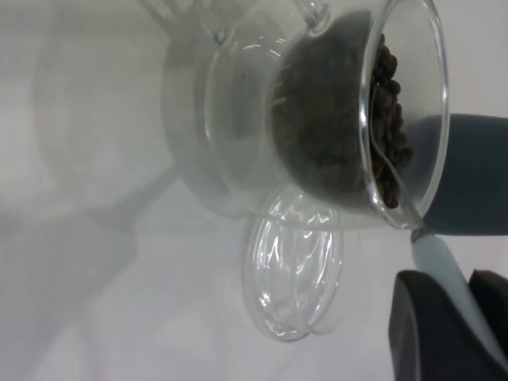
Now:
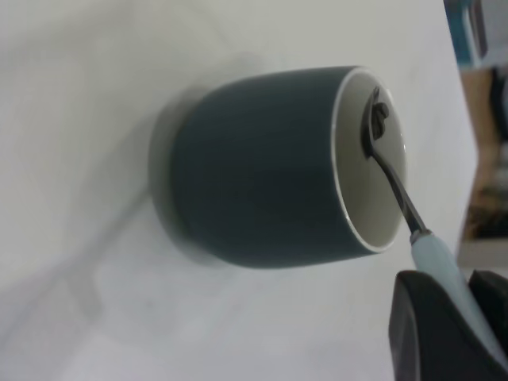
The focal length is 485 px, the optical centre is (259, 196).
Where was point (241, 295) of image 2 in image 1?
[391, 258]
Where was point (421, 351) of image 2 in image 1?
on the gripper
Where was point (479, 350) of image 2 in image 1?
on the gripper
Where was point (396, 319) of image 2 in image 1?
on the gripper
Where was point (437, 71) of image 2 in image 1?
out of view
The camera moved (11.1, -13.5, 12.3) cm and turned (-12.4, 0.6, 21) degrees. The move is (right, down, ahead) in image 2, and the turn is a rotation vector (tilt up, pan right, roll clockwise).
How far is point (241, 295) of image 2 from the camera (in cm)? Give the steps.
In image 1: (391, 258)
Lens distortion: small
Corrected for the turn = (391, 258) rotated by (12.4, -0.6, -21) degrees = (381, 104)
Disparity in y = 104 − 295 = -191 px
Pixels from centre = 104 − 196 = -92 px
Depth = (focal length × move down − pixels from centre × move ahead) ÷ disparity = (485 × (-13.5) − (-92) × 12.3) ÷ (-191) = (-6547.5 − (-1131.6)) ÷ (-191) = -5415.9 ÷ (-191) = 28.4 cm
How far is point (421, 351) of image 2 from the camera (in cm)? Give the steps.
In image 1: it moves with the camera, so can't triangulate
Estimated depth ≈ 9.1 cm
